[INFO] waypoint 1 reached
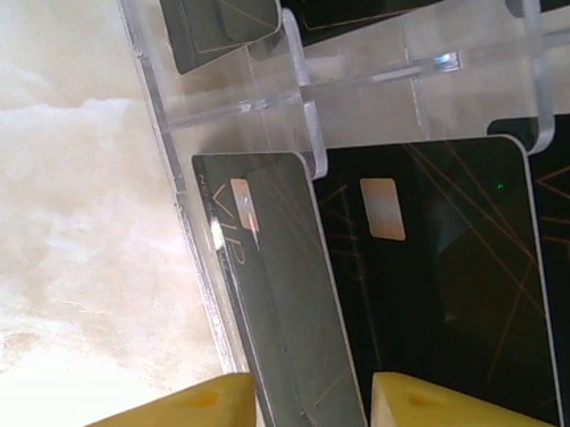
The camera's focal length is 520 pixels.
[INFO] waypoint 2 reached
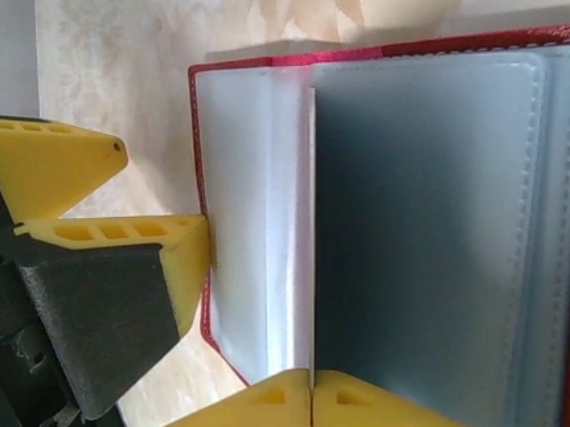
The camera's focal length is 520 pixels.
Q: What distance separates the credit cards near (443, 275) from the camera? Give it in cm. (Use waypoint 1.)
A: 7.9
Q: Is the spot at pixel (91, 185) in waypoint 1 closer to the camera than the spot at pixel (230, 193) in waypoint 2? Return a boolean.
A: true
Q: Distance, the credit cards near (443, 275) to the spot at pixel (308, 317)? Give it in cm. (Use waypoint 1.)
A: 2.9
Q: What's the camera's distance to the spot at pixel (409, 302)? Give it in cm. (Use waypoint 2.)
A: 10.5
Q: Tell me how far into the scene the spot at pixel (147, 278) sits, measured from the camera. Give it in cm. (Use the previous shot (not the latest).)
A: 13.6
